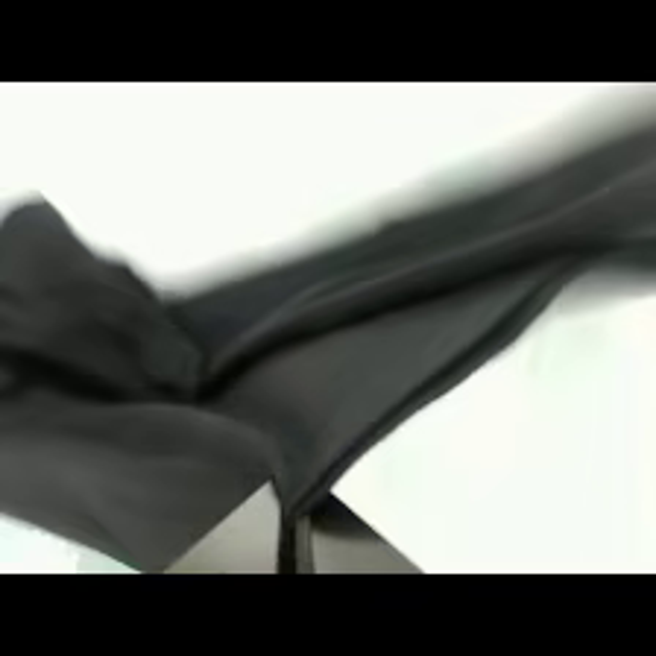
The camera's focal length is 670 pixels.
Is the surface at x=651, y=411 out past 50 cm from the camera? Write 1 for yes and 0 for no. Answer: 0
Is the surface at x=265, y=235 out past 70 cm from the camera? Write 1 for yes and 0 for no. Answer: 0
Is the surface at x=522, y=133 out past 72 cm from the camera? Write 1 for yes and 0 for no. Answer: 0
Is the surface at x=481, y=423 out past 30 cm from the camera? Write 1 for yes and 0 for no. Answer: 1
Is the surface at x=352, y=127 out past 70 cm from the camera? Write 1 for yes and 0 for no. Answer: 0
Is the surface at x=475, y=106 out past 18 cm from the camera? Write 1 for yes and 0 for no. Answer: 1
